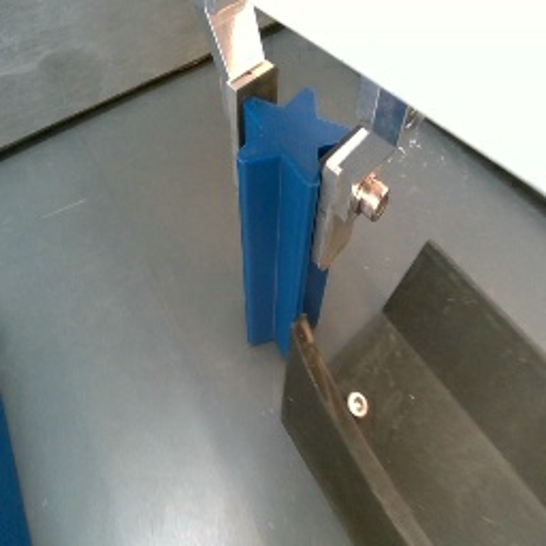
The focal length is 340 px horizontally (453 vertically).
[request] Find the depth of the point at (265, 267).
A: 6.1 in
B: 3.4 in
[reply] A
[request] i need the depth for the point at (171, 120)
A: 11.3 in
B: 6.8 in
[reply] A
[request] Out of the point at (167, 463) and the point at (436, 203), which is closer in?
A: the point at (167, 463)
B: the point at (436, 203)
[reply] A
[request] In this picture, how far from the camera is the point at (97, 65)?
A: 32.6 in
B: 6.4 in
C: 19.0 in
D: 11.1 in
[reply] D
[request] Please report the distance between the lens and the point at (165, 141).
A: 16.7 in
B: 10.8 in
[reply] B
[request] distance camera the point at (210, 143)
A: 10.8 in
B: 16.0 in
[reply] A
